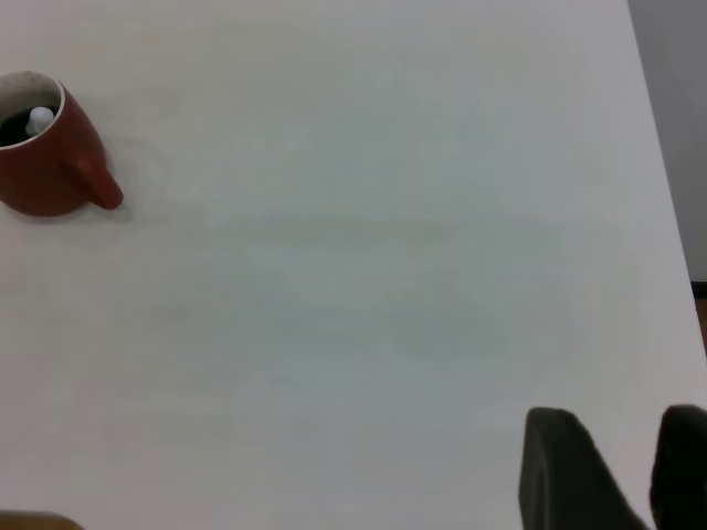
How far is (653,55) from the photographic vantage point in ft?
2.56

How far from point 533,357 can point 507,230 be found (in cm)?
11.4

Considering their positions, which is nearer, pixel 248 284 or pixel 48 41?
pixel 248 284

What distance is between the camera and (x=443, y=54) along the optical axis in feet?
2.17

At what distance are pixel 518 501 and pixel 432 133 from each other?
32.6cm

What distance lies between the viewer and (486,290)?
0.54 metres

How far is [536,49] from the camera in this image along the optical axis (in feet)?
2.19

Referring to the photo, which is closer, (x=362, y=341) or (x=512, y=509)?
(x=512, y=509)

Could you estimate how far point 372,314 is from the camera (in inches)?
20.65

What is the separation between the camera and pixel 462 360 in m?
0.51

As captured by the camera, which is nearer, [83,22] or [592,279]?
[592,279]

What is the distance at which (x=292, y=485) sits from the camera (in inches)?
18.17

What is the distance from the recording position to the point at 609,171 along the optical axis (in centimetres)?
59.5

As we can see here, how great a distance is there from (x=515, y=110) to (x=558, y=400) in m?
0.28

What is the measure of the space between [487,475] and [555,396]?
0.258ft

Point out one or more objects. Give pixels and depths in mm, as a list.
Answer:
- red cup [48,166]: 513 mm
- spoon [41,116]: 531 mm

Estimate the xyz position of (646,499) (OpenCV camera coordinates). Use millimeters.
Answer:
(203, 155, 460)

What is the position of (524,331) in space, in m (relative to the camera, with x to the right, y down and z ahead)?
(0.136, 0.047, 0.519)
